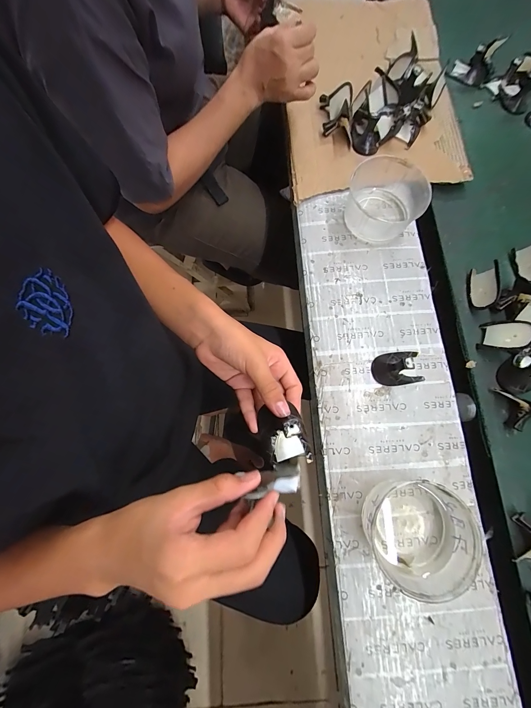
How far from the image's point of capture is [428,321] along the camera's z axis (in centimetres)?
44.7

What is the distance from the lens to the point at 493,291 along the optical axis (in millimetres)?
447

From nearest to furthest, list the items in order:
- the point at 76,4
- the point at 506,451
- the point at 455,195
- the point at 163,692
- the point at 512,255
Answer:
1. the point at 76,4
2. the point at 506,451
3. the point at 512,255
4. the point at 455,195
5. the point at 163,692

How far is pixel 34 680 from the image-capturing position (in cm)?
90.4

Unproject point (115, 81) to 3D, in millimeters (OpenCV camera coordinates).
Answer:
(-181, -329, 353)

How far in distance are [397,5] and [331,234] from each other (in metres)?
0.600

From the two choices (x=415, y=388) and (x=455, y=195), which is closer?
(x=415, y=388)

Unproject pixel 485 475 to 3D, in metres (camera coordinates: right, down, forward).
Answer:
(0.325, 0.178, 0.431)

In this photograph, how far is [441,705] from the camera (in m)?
0.338

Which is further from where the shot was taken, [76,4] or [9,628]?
[9,628]

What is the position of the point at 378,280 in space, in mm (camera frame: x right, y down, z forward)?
(179, -116, 462)

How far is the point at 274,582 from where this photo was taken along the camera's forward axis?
18.66 inches

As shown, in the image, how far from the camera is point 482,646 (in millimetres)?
353

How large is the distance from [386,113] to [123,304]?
0.550 meters

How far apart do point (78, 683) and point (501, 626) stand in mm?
1175

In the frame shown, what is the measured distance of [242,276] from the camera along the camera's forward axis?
3.428 feet

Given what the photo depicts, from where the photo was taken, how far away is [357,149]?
524 mm

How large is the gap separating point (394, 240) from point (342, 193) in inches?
4.74

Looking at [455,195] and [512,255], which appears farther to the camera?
[455,195]

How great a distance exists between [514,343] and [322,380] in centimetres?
28.3

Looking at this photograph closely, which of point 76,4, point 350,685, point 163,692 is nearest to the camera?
point 76,4

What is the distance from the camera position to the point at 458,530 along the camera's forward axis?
34.9 cm

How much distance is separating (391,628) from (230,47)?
2386 millimetres
